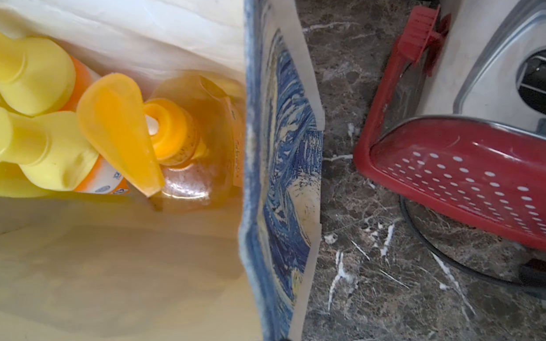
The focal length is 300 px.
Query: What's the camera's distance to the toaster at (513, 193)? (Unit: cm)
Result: It's 22.1 cm away.
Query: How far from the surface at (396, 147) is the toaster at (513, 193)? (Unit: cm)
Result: My estimate is 9.0 cm.
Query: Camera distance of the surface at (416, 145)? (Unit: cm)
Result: Roughly 23.7 cm from the viewpoint.
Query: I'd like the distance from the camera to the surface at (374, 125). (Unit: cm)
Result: Looks like 34.5 cm.
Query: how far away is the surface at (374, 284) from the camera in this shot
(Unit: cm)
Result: 36.3 cm, roughly.
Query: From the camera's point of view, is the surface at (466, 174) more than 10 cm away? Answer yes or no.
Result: Yes.
